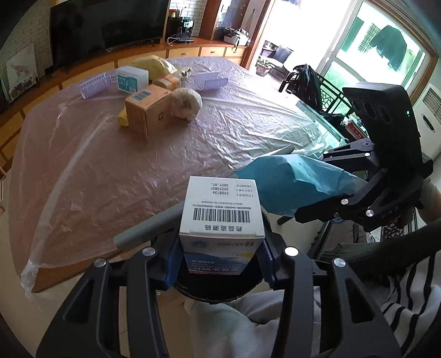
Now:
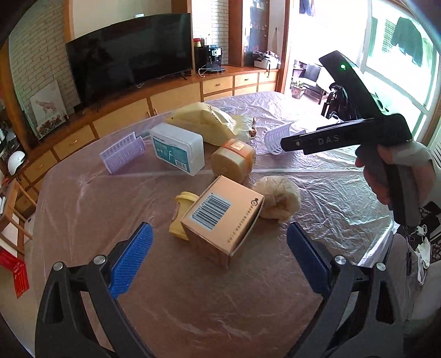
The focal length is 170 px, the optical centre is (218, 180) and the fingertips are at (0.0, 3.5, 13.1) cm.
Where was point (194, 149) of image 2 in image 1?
[142, 79]
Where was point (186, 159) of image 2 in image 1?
[136, 85]
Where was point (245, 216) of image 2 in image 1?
[158, 97]
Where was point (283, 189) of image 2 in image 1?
[186, 92]
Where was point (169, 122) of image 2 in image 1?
[130, 65]
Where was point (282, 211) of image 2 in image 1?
[188, 110]
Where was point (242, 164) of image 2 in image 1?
[169, 86]
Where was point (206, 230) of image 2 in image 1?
[136, 101]
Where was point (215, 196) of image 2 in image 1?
[145, 90]
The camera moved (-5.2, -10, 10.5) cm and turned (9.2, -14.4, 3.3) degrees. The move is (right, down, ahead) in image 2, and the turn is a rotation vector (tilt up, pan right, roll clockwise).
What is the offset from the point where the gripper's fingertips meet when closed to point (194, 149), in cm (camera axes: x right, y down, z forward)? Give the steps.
In image 1: (142, 79)
Lens distortion: too large to triangulate
Estimated depth ≈ 20.4 cm
Right of the camera = (x − centre x) × depth ÷ focal length = (194 − 218) × 20.4 ÷ 170 = -2.9 cm
Down from the camera = (y − centre y) × depth ÷ focal length = (149 − 180) × 20.4 ÷ 170 = -3.7 cm
From the fingertips = (right, down, depth) − fingertips = (-2.9, -3.7, 20.4) − (0.0, 3.5, 13.1) = (-2.9, -7.2, 7.3) cm
Between the fingers? no
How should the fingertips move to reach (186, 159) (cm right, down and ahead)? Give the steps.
In image 1: (136, 85)
Lens distortion: too large to triangulate
Estimated depth ≈ 21.1 cm
Right of the camera = (x − centre x) × depth ÷ focal length = (186 − 218) × 21.1 ÷ 170 = -4.0 cm
Down from the camera = (y − centre y) × depth ÷ focal length = (159 − 180) × 21.1 ÷ 170 = -2.6 cm
From the fingertips = (right, down, depth) − fingertips = (-4.0, -2.6, 21.1) − (0.0, 3.5, 13.1) = (-4.0, -6.1, 8.0) cm
Between the fingers? no
